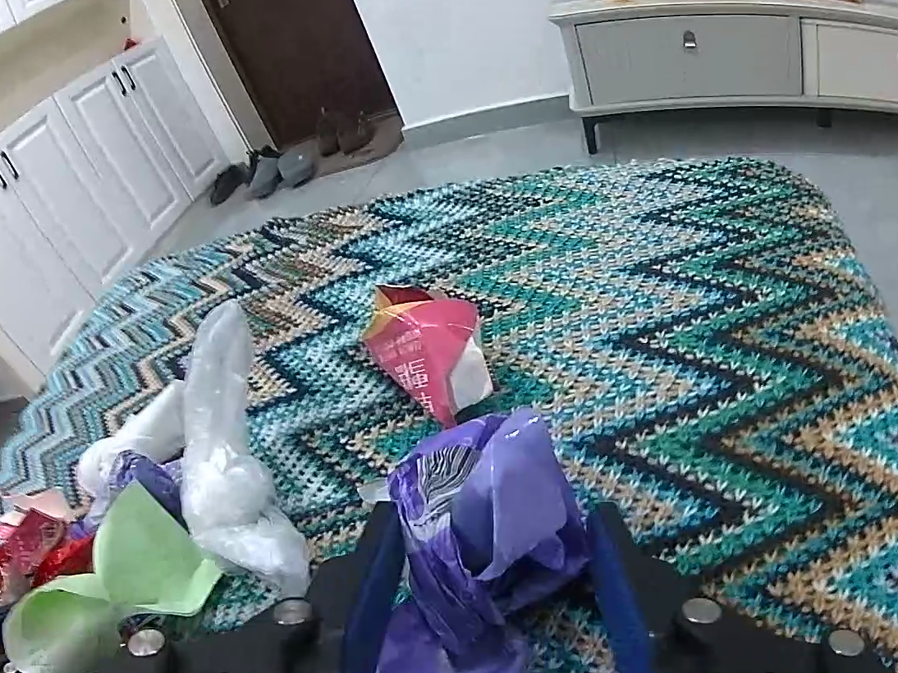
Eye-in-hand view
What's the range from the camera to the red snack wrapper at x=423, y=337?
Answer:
15.9 cm.
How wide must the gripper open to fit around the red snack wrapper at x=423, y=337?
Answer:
3.6 cm.
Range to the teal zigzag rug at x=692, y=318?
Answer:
16.7 cm.
